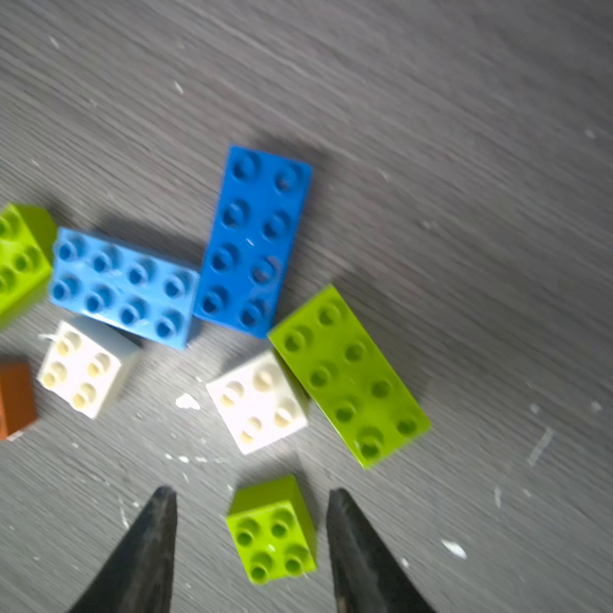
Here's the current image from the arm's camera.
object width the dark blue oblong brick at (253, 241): 3.1 centimetres.
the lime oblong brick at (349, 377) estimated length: 6.0 centimetres.
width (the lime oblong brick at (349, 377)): 2.9 centimetres.
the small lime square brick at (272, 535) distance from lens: 14.2 centimetres.
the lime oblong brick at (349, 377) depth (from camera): 12.6 centimetres.
